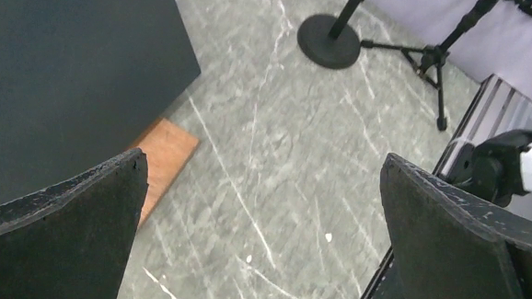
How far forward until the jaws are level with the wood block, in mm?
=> 201
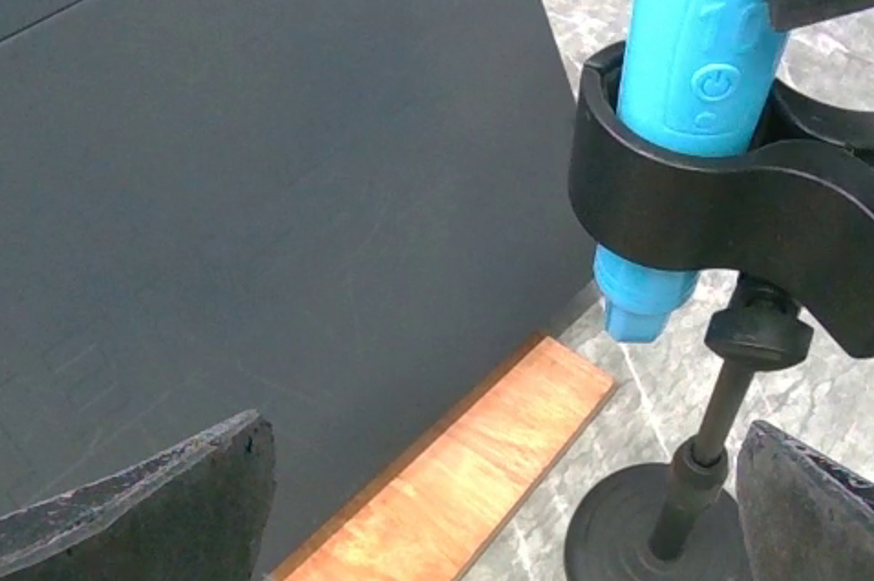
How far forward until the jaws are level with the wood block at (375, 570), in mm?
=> 96
